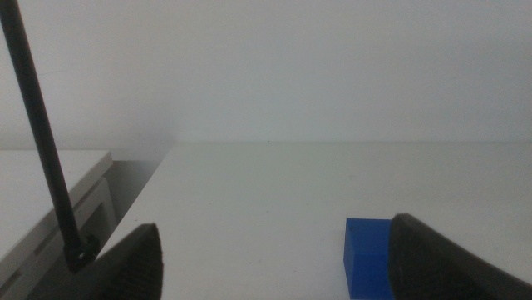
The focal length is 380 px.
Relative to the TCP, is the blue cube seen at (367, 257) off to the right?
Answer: Yes
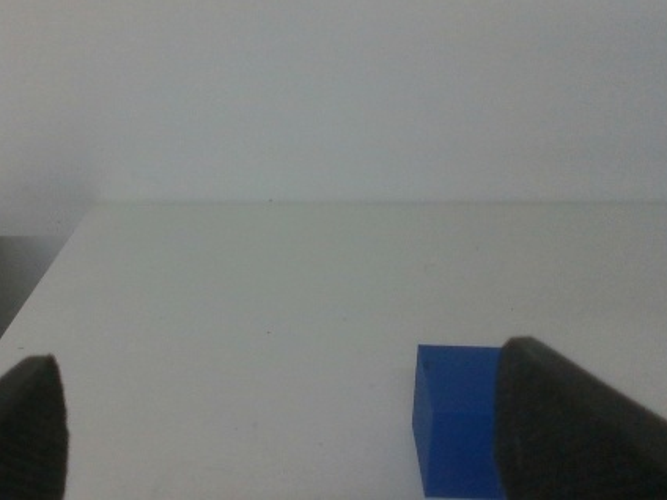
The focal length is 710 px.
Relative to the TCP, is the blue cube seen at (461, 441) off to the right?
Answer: Yes
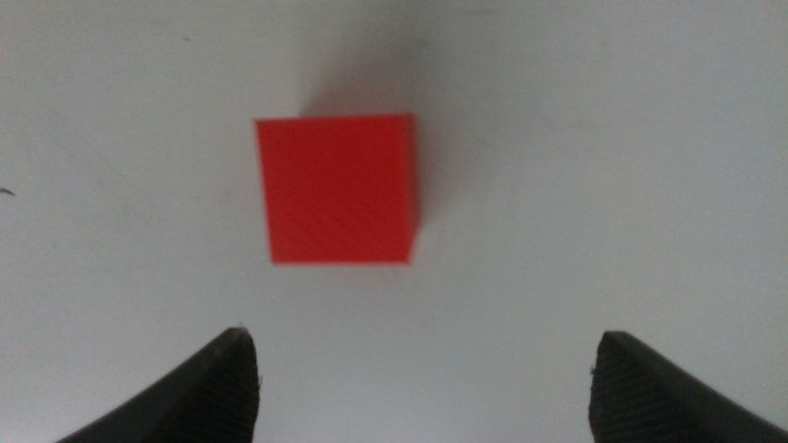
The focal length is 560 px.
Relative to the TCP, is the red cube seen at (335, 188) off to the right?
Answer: No
